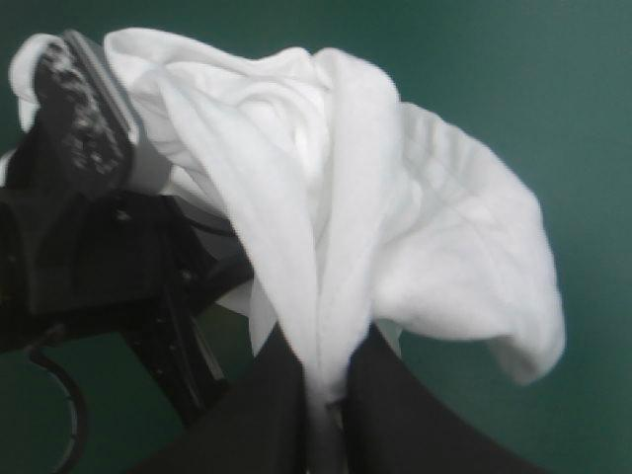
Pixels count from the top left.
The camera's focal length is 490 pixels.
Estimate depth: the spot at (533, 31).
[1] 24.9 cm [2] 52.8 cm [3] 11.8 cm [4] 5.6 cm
[1] 24.9 cm
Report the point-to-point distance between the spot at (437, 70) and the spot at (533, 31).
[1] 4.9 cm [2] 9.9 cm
[1] 4.9 cm
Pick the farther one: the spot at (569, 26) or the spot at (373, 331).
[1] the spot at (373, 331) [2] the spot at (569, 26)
[2] the spot at (569, 26)
